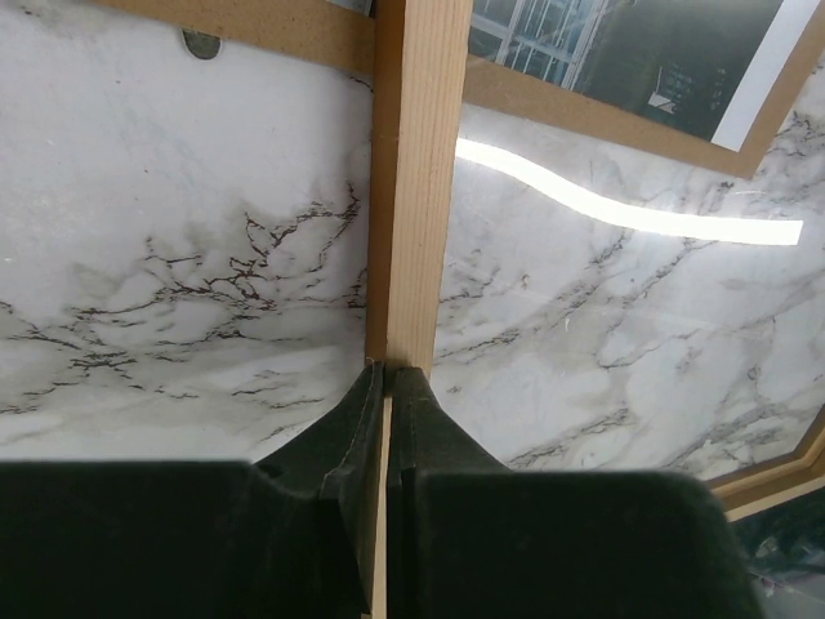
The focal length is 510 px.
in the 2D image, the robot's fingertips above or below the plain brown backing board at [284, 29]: Below.
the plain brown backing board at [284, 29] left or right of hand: Left.
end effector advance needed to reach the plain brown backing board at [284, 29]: 40 mm.
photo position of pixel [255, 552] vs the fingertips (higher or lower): Lower.
